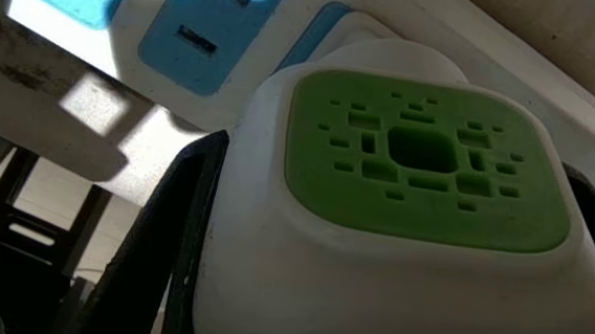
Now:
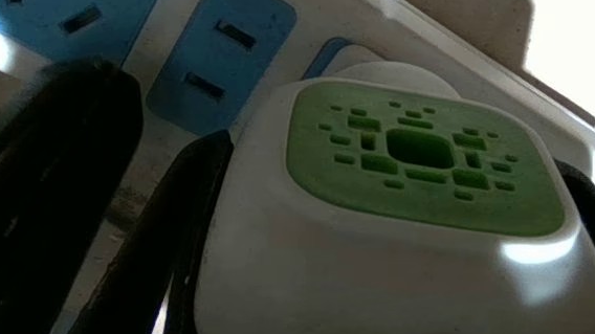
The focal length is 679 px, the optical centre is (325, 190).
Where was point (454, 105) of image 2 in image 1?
on the gripper
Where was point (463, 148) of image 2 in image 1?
on the gripper
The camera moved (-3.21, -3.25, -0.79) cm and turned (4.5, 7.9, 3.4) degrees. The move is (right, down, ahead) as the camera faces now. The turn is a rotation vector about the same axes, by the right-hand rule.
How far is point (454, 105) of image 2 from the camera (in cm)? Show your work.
Same point in image 1: it moves with the camera, so can't triangulate
Estimated depth ≈ 9.7 cm
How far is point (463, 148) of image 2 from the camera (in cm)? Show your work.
Same point in image 1: it moves with the camera, so can't triangulate
Estimated depth ≈ 8.9 cm
